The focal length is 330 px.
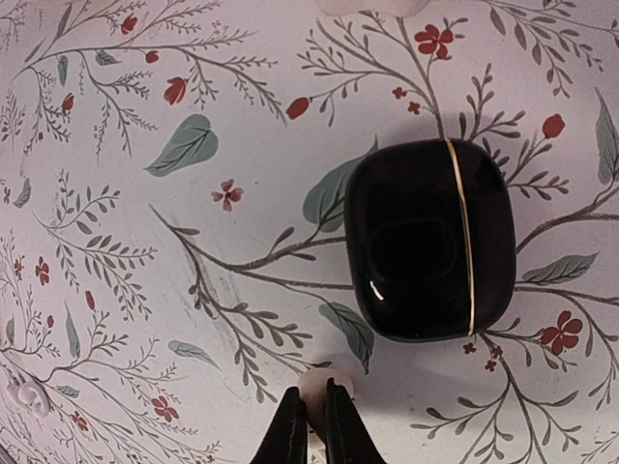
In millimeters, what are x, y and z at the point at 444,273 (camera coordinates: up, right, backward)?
(-10, 31, -72)

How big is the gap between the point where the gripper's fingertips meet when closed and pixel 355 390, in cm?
1.7

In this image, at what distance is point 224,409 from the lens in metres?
0.12

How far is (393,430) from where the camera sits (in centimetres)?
10.1

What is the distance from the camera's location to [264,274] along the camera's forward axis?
0.357ft

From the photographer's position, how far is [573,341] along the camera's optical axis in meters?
0.08

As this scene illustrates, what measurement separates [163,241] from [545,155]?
137 mm

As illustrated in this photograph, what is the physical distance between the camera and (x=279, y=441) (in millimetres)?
64

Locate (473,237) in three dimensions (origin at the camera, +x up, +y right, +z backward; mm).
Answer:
(-2, 38, -71)

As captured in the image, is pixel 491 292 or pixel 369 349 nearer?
pixel 491 292

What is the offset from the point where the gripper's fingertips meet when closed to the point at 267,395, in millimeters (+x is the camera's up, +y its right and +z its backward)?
(-9, -17, -18)

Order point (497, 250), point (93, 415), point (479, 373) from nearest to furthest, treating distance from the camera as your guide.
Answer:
point (497, 250), point (479, 373), point (93, 415)

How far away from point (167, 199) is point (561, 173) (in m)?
0.14

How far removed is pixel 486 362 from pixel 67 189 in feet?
0.64

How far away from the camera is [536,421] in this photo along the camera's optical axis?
87 millimetres

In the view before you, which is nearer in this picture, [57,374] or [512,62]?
[512,62]

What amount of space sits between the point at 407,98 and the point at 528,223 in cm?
5.4

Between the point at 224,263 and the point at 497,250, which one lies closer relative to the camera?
the point at 497,250

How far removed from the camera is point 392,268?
7.6 cm

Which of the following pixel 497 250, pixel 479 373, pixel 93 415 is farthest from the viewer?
pixel 93 415

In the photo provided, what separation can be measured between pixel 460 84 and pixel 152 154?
0.11m

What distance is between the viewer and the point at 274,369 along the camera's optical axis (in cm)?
11.0

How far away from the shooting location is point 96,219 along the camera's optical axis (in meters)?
0.13

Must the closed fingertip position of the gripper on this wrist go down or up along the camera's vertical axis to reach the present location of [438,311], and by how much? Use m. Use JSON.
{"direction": "up", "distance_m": 0.033}

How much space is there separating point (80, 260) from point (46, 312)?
0.06 m

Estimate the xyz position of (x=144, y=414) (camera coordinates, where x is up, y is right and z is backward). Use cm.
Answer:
(-8.9, -8.1, -12.9)

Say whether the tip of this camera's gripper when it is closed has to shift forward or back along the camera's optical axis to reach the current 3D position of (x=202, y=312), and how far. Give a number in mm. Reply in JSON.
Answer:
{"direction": "forward", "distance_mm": 22}
